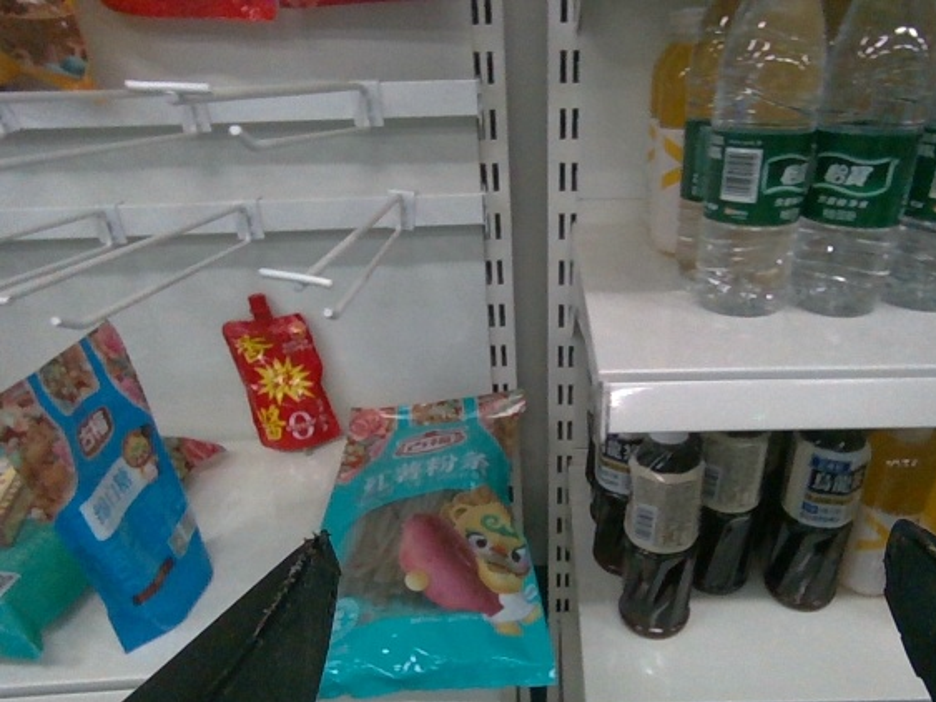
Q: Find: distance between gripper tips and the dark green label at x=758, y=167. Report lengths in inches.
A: roughly 14.6 inches
